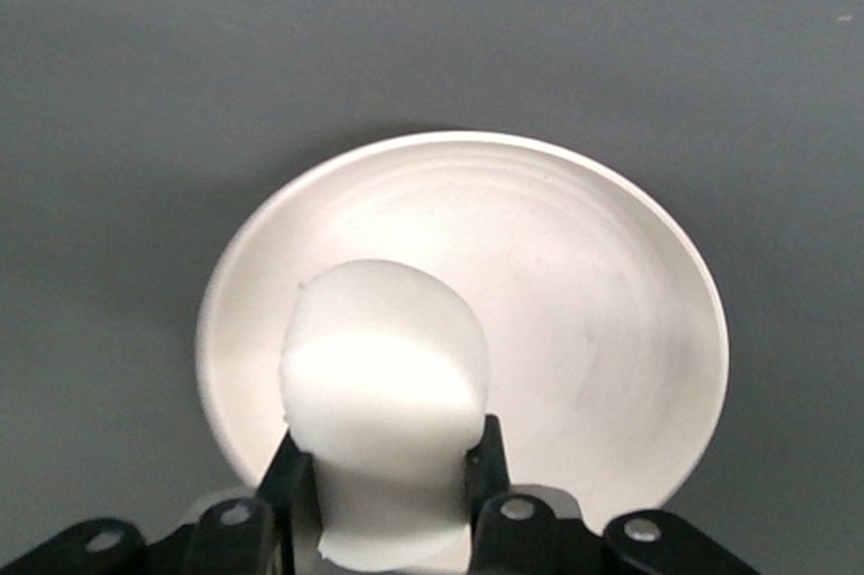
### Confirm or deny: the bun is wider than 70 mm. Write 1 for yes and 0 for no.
0

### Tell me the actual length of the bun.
Roughly 65 mm.

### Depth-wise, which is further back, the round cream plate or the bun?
The round cream plate is further away.

